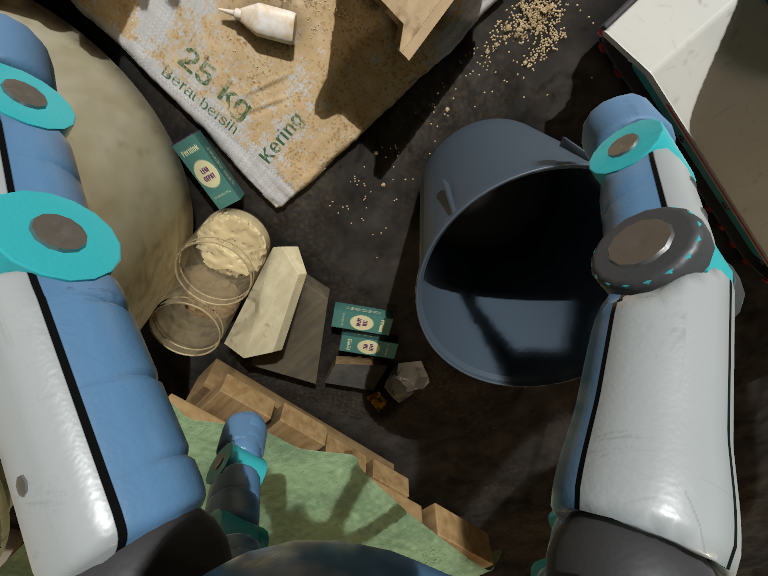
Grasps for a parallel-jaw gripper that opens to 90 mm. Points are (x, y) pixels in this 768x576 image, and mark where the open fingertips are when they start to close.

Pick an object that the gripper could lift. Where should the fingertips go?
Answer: [[390, 365], [420, 390]]

